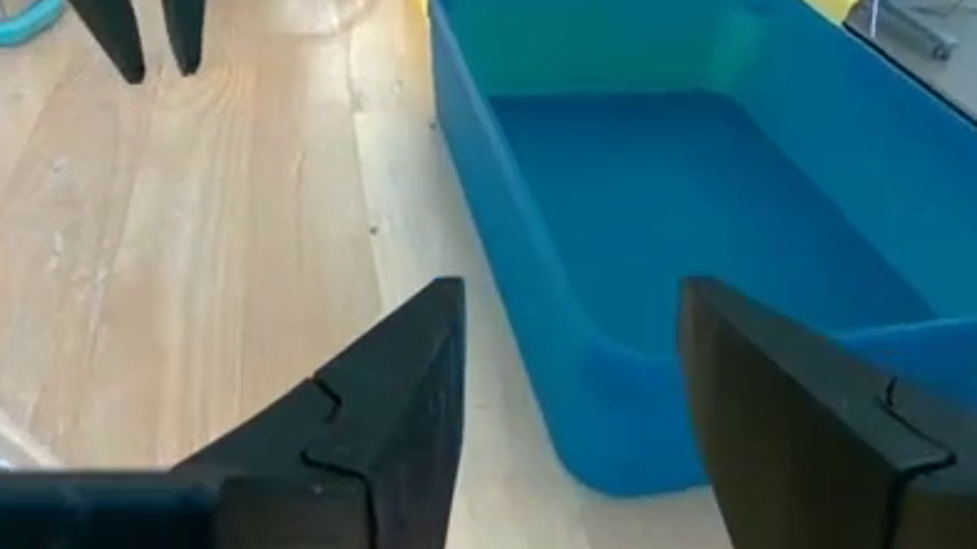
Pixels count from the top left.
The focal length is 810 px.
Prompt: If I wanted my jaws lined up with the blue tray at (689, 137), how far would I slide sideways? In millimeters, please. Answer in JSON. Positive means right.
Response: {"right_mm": 88}

